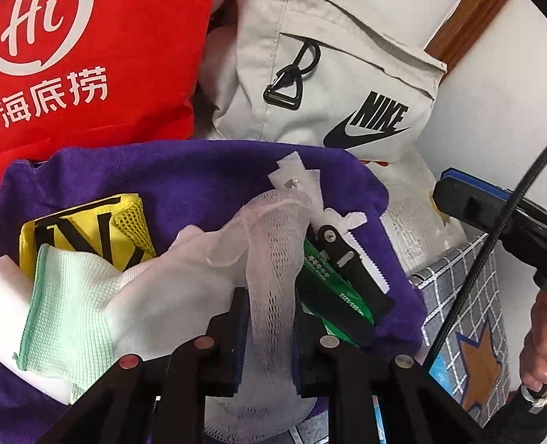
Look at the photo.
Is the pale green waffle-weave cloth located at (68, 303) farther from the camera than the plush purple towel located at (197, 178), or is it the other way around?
plush purple towel

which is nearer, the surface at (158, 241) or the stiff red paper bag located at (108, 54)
stiff red paper bag located at (108, 54)

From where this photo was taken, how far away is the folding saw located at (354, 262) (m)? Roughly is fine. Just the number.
0.20

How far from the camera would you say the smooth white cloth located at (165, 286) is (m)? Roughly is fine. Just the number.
0.09

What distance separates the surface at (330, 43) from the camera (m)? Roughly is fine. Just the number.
0.16

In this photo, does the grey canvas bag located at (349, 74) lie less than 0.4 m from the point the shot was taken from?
yes

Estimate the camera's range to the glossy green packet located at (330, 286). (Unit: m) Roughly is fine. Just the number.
0.19

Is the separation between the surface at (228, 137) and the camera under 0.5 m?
yes

